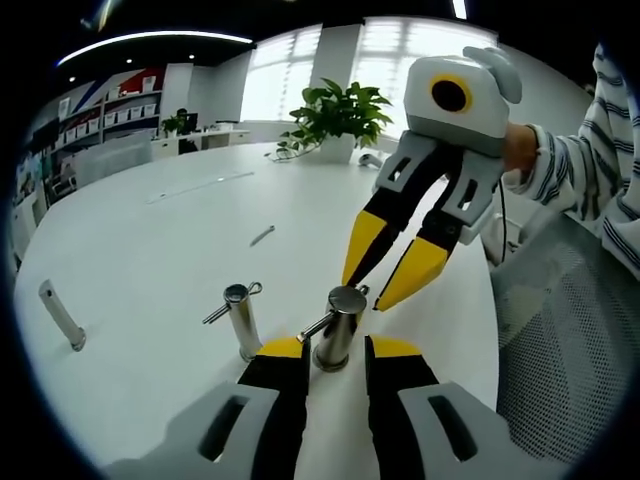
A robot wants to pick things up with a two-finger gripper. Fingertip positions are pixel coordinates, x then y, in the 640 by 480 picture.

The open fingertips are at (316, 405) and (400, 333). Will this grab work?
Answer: No

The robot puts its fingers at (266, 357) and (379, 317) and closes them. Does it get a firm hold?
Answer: Yes

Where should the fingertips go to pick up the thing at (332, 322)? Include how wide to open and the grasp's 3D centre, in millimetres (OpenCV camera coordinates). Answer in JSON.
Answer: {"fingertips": [[326, 297], [343, 377]], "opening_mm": 59, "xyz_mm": [0, 52, 118]}

